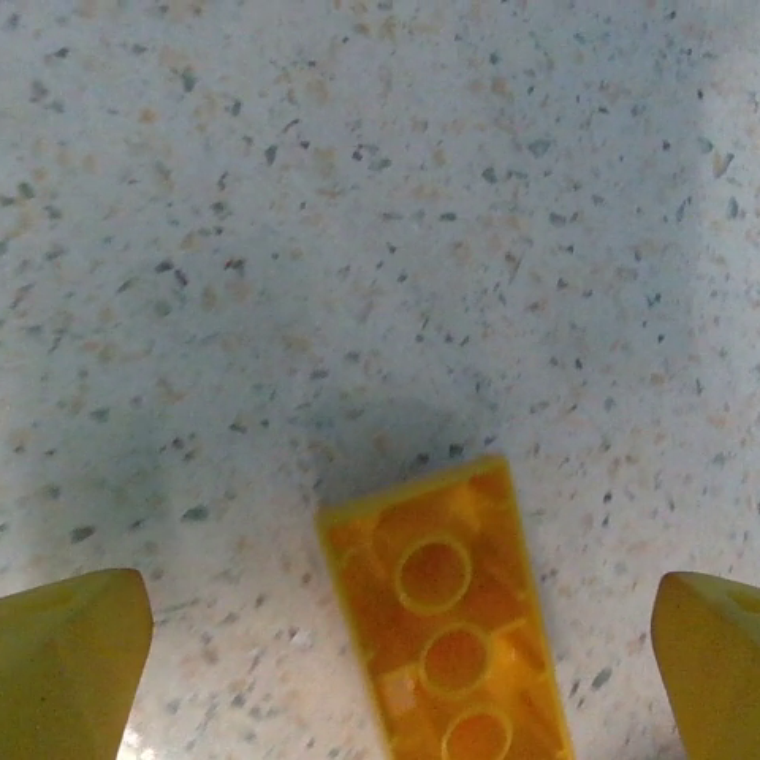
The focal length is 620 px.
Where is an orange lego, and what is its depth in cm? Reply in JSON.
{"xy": [426, 554], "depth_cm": 10.3}
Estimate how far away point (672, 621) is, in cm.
8.7
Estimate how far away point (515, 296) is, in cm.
11.9
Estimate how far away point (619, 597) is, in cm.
13.3
